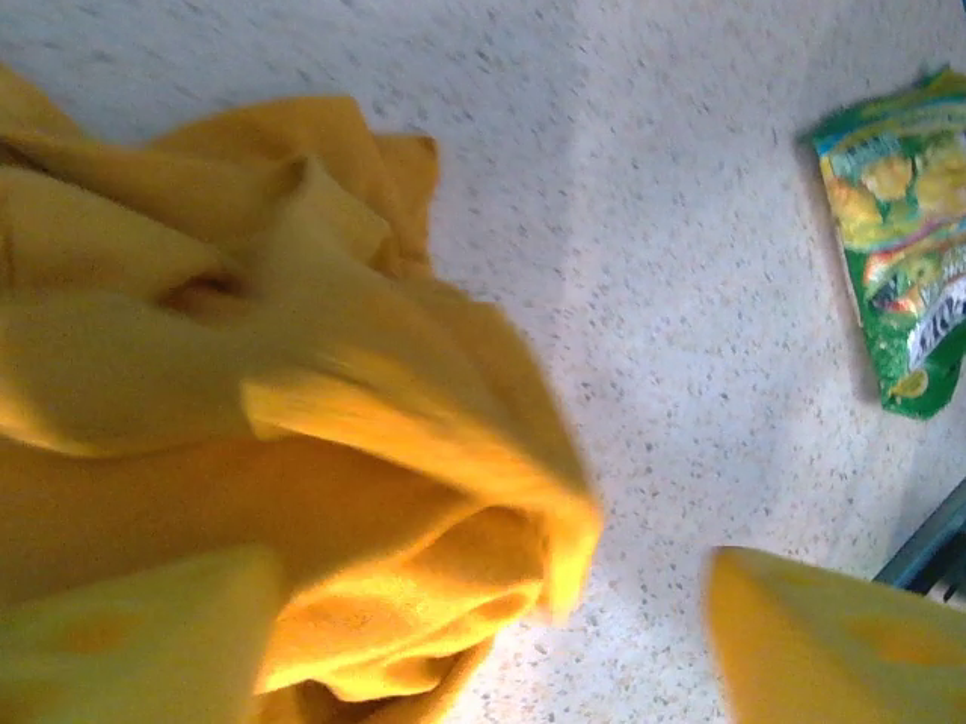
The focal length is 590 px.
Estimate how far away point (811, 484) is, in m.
0.305
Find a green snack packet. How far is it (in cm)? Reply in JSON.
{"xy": [891, 255], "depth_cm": 29.5}
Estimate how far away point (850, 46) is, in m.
0.314
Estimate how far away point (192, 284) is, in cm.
15.1
